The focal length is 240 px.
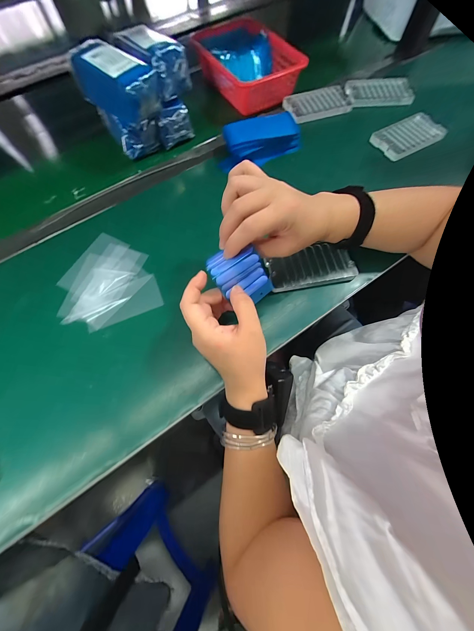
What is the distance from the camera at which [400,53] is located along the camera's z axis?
571 millimetres

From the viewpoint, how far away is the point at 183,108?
434 millimetres

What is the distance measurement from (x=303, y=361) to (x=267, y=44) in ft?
2.168

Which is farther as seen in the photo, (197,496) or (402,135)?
(197,496)

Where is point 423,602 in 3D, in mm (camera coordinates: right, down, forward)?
(70, 108, 90)

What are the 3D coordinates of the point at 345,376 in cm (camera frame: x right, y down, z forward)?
(11.9, 6.7, 26.4)

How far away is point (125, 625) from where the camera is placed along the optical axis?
362 millimetres

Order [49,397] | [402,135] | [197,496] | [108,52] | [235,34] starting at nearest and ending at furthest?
[49,397], [108,52], [402,135], [235,34], [197,496]

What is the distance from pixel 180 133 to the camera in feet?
1.475

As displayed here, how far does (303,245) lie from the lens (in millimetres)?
271

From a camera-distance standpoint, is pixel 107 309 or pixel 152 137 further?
pixel 152 137

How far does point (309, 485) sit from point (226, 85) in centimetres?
68.3

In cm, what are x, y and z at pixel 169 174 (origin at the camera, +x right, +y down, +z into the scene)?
(-12.2, -25.5, 43.1)

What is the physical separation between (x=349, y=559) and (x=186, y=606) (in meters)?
0.813

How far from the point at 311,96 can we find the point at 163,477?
1177 millimetres

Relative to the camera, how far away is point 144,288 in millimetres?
345

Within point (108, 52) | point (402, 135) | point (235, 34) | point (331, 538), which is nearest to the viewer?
point (331, 538)

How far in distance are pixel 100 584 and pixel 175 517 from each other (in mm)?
426

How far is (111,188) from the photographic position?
0.410 m

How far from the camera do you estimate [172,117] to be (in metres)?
0.427

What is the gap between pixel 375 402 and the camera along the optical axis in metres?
0.208

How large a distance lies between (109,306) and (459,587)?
37.8cm

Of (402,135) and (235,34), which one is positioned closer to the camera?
(402,135)
